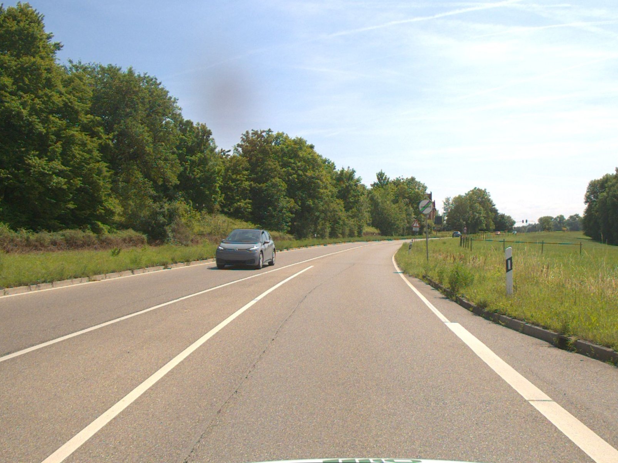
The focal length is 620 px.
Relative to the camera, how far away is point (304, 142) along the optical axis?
75.8 m

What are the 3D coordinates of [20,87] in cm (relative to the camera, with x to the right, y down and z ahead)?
(-1340, -638, 2963)

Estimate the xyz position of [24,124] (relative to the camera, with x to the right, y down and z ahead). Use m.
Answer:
(-12.86, -4.60, 28.81)

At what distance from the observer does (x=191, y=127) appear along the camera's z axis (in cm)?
5697

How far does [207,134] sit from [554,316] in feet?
161

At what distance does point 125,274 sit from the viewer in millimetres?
20587

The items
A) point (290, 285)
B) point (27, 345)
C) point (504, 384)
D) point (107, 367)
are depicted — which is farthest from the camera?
point (290, 285)

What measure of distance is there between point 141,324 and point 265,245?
15.6 metres

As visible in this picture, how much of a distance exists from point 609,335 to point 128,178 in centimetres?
4073

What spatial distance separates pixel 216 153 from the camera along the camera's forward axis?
56256mm

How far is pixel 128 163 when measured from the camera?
138ft

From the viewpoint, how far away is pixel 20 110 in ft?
94.8

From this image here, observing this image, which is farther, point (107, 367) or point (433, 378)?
point (107, 367)

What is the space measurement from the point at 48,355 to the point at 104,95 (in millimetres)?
31436

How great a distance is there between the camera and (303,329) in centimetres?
1002

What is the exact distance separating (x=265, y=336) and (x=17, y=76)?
82.7ft

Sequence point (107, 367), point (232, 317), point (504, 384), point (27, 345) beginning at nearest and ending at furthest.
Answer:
point (504, 384) → point (107, 367) → point (27, 345) → point (232, 317)

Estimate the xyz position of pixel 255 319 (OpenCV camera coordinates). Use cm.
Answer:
(-94, 147, 1095)

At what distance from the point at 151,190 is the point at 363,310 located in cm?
4013

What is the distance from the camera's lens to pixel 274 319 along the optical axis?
10985 mm

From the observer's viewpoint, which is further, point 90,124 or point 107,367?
point 90,124

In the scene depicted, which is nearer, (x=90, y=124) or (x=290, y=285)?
(x=290, y=285)

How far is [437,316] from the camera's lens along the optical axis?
1140cm
